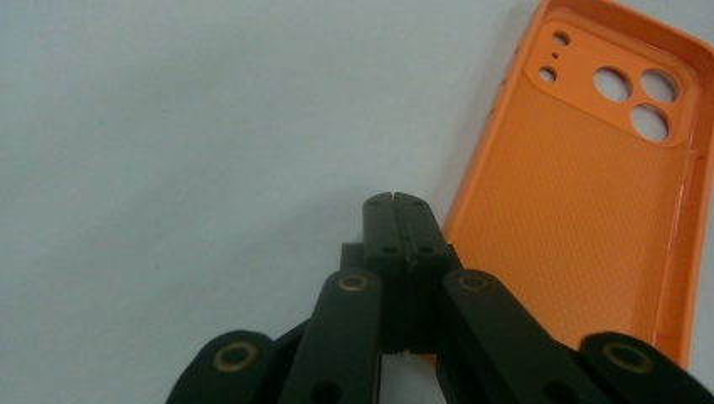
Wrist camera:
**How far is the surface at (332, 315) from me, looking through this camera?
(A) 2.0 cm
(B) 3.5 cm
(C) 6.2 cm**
C

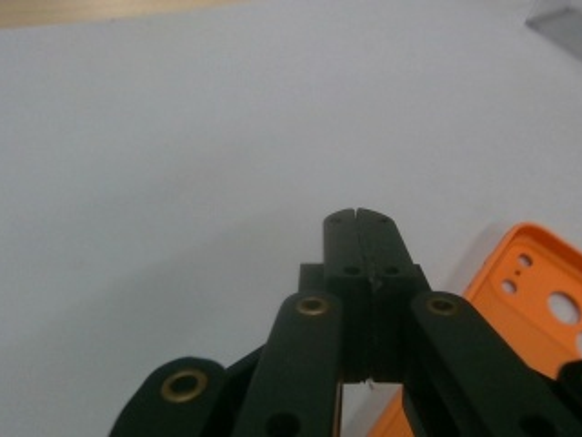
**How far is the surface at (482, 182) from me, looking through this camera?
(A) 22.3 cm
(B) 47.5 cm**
A

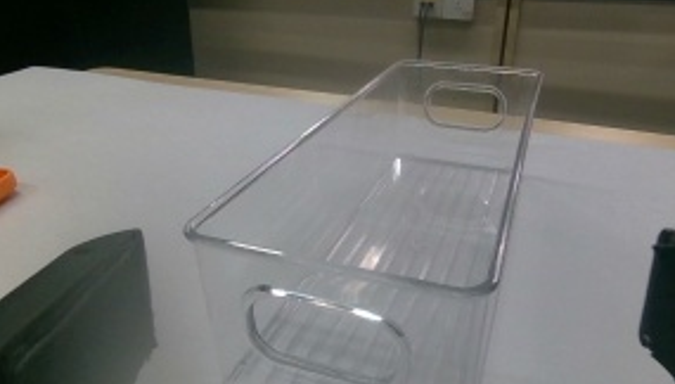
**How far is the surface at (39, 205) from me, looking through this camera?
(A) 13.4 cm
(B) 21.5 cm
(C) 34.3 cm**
C

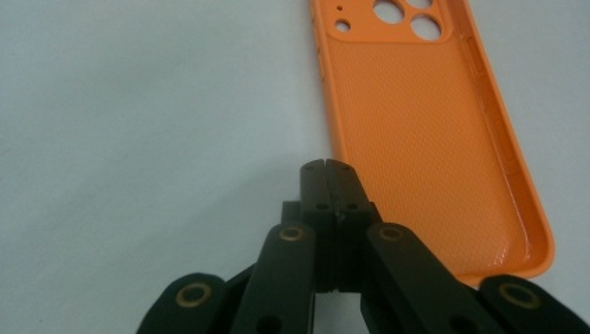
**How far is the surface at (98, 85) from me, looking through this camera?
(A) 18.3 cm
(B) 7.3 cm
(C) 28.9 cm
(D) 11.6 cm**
D

